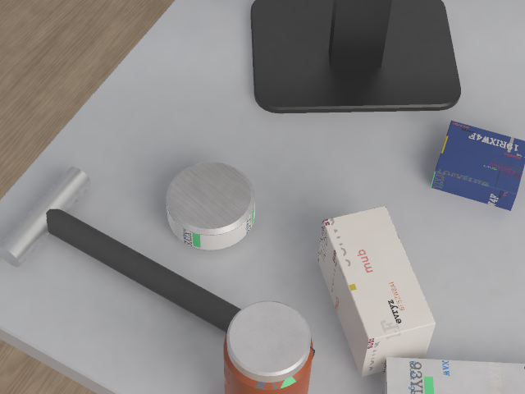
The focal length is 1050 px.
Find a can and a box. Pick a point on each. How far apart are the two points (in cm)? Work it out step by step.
Can: at (211, 205), depth: about 99.3 cm
Box: at (374, 289), depth: about 90.2 cm
Difference in the image plane: about 16.1 cm
Depth difference = 99.3 - 90.2 = 9.1 cm
Total distance = sqrt(difference in the image plane^2 + depth difference^2) = sqrt(16.1^2 + 9.1^2) = 18.5 cm
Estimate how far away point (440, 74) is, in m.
1.126
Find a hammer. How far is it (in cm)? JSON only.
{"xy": [107, 251], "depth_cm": 97.5}
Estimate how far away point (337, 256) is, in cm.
92.1
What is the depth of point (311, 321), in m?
0.964
